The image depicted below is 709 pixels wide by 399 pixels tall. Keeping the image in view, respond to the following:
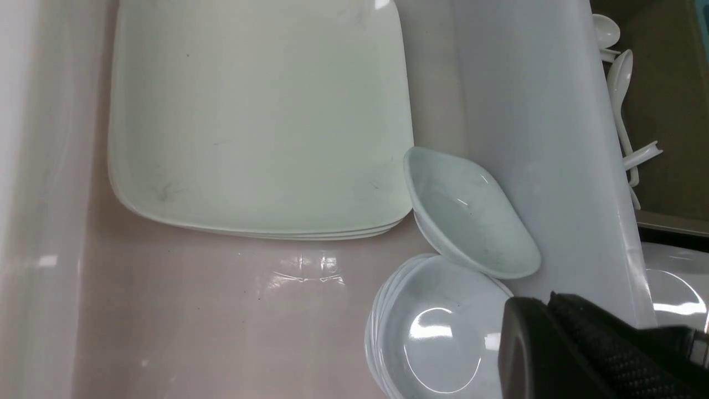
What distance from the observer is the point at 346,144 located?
43.5 centimetres

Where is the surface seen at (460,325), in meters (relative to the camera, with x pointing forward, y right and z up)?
(0.398, 0.082, -0.095)

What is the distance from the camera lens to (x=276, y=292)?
0.392m

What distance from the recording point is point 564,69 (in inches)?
14.92

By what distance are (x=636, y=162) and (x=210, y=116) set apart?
43.1 centimetres

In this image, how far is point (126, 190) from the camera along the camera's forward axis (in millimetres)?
348

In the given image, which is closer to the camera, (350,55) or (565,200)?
(565,200)

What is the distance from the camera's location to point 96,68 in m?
0.374

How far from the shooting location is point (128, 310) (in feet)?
1.163

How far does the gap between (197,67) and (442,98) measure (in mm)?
235

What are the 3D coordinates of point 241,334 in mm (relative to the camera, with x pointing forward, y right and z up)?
(375, -86, -96)

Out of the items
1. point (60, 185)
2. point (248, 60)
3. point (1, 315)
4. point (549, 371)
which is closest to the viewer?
point (549, 371)

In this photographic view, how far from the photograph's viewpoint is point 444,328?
39.6 centimetres

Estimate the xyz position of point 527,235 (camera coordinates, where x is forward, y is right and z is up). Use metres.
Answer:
(0.398, 0.135, -0.024)

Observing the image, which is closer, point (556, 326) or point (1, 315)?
point (556, 326)

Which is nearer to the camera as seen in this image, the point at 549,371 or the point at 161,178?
the point at 549,371

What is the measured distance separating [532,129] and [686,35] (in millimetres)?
280

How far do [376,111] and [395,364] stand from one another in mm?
218

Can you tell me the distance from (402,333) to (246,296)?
123 mm

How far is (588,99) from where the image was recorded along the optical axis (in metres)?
0.359

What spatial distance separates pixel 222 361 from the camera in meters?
0.366

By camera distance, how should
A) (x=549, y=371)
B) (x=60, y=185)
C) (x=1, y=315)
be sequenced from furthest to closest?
(x=60, y=185) > (x=1, y=315) > (x=549, y=371)

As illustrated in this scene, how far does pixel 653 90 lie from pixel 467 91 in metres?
0.235
